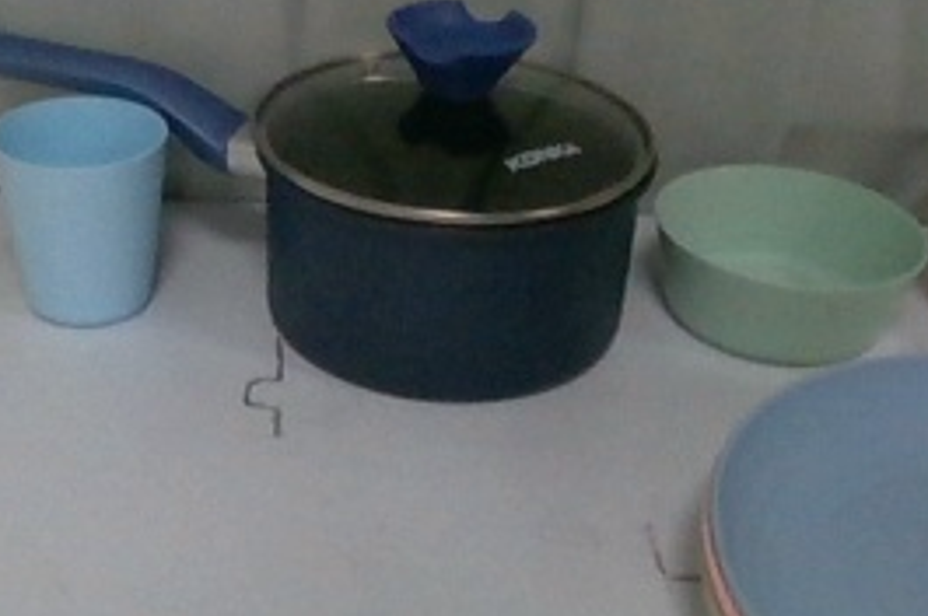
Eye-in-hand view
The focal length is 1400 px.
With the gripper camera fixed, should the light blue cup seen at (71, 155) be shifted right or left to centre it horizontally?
right

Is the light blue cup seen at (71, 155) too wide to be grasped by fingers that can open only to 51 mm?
yes

